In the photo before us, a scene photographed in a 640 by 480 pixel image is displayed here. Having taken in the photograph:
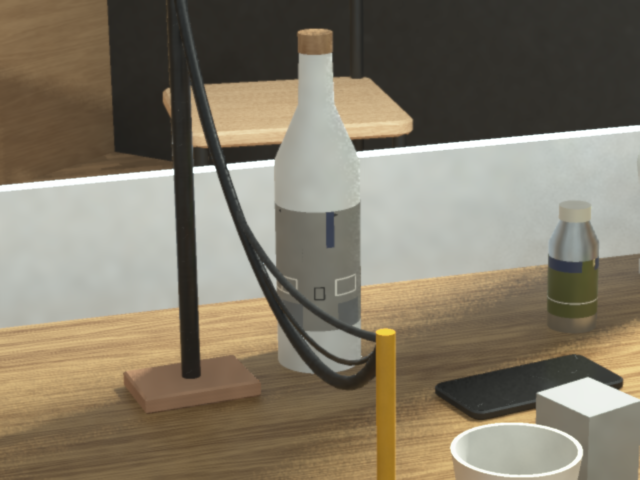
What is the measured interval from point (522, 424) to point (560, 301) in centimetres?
43.0

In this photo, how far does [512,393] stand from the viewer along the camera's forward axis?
59.02 inches

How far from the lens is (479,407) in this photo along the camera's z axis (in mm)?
1471

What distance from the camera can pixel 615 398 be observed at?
1.32 metres

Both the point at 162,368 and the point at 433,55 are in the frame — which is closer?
the point at 162,368

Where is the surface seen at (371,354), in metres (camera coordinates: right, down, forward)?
(0.033, 0.073, 1.121)

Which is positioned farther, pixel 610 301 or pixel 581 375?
pixel 610 301

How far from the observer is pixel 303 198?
1524 millimetres

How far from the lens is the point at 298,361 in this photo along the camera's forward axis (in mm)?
1572

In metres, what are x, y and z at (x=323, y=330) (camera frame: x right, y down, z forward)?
(0.003, 0.080, 1.558)

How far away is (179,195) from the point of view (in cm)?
147.3

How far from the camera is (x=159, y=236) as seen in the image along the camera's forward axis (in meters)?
1.82

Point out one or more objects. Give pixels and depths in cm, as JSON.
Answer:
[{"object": "phone", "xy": [519, 385], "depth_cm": 151.6}]

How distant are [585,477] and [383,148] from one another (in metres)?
3.15

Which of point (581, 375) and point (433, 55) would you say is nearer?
point (581, 375)

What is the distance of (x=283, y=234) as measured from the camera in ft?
5.08

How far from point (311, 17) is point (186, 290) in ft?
9.91

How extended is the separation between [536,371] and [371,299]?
0.26 meters
